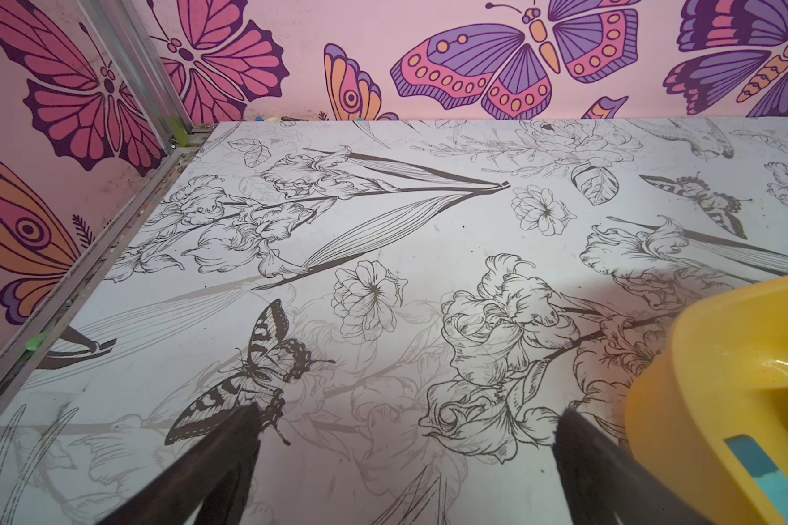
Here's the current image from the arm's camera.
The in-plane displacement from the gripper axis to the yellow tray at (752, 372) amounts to 0.20 meters right and 0.05 meters down.
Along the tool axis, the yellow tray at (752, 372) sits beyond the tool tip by 0.07 meters.
